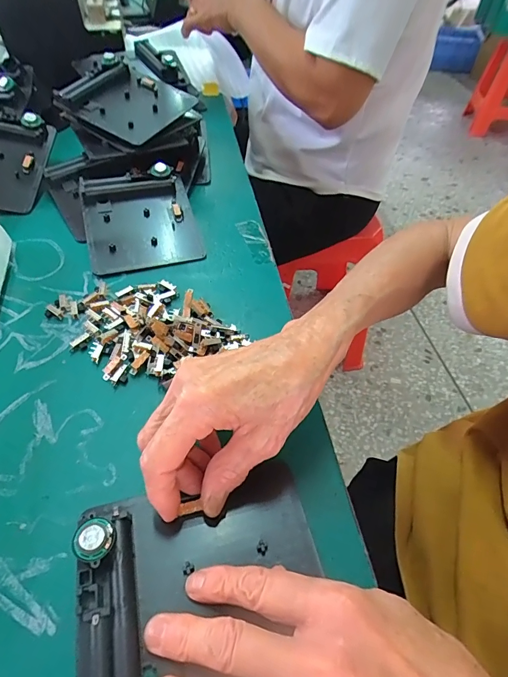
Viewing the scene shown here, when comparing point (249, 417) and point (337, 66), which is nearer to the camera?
point (249, 417)

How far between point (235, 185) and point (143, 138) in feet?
0.39

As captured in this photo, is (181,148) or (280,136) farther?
(280,136)

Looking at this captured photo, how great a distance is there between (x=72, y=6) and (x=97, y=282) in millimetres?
539

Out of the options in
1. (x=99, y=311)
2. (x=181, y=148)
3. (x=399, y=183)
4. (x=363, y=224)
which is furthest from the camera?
(x=399, y=183)

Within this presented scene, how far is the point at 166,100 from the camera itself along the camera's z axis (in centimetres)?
46.9

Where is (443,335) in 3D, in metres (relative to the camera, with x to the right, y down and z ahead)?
(0.661, -0.010, 1.355)

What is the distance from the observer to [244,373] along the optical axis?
0.21m

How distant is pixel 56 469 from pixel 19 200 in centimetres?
33.2

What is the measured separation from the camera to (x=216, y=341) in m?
0.31

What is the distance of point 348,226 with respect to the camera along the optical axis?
837 millimetres

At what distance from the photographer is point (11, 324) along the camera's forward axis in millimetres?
331

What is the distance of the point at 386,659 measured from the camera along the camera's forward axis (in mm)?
158

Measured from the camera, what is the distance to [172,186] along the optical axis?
0.43 m

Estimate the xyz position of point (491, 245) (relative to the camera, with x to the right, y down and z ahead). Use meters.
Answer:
(0.162, -0.063, 0.264)

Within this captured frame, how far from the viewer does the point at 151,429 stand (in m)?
0.22

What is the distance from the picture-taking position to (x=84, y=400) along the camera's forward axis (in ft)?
0.94

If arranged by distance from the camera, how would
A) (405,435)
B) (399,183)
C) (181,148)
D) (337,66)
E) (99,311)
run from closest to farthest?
(99,311)
(181,148)
(337,66)
(405,435)
(399,183)

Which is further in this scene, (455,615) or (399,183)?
(399,183)

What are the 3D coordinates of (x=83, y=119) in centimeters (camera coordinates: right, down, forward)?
(-19.5, -25.1, 44.3)

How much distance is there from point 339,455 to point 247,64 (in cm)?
95.7

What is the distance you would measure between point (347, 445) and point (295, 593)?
0.96 meters

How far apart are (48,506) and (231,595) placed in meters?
0.13
